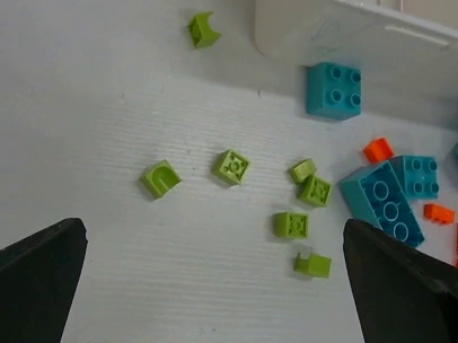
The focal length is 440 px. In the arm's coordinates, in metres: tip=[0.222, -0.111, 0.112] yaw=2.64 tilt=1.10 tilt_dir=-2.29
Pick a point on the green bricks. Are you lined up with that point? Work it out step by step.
Green bricks: at (234, 166)
Spot straight below the gripper: (149, 238)
Gap right in the image ≈ 0.048 m
Gap up in the image ≈ 0.043 m
Image right, in the arm's axes = (cos(yaw), sin(yaw)) = (cos(2.64), sin(2.64)) = (-0.877, 0.481)
Image up, in the arm's axes = (-sin(yaw), cos(yaw)) = (-0.481, -0.877)
Move = gap right × image right + gap up × image up = 0.048 × (-0.877, 0.481) + 0.043 × (-0.481, -0.877) = (-0.063, -0.015) m
New position = tip + move = (0.222, -0.111) + (-0.063, -0.015) = (0.159, -0.126) m
Length of the move = √((-0.063)² + (-0.015)²) = 0.065 m
Lined up (within 0.02 m)? 0.065 ≥ 0.02, so no
